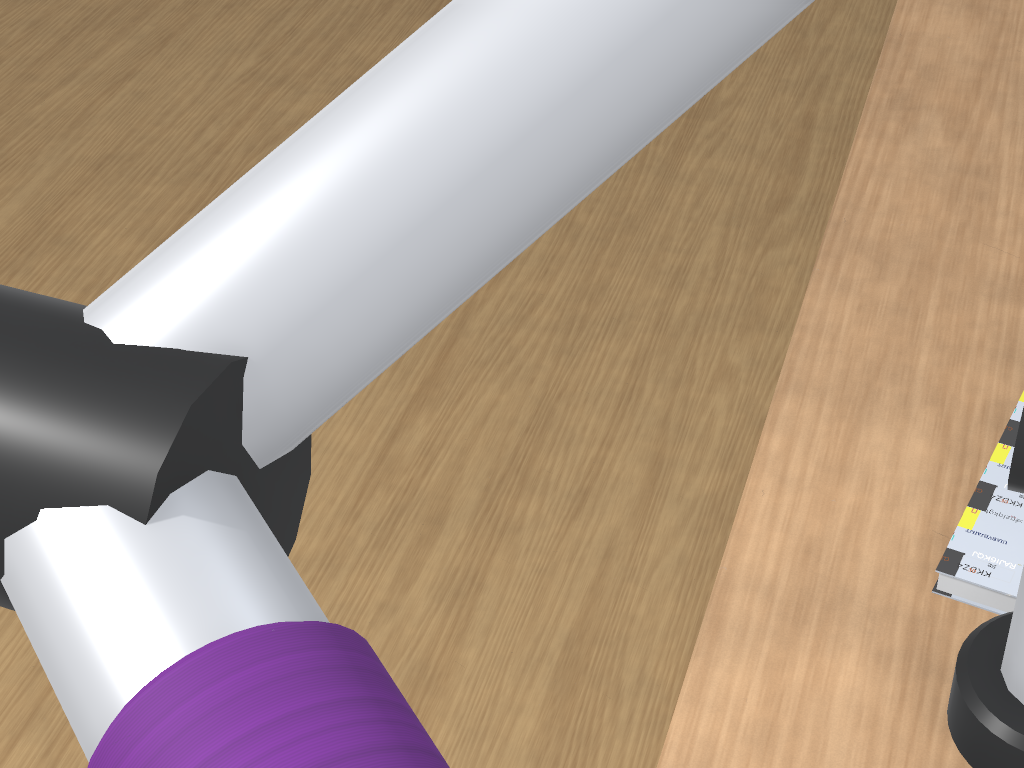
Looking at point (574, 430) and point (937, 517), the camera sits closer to point (937, 517).
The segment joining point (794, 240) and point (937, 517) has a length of 170.3 cm.
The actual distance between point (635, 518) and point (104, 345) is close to 170.4 cm.
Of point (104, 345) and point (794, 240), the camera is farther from point (794, 240).
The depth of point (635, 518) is 200.0 cm.
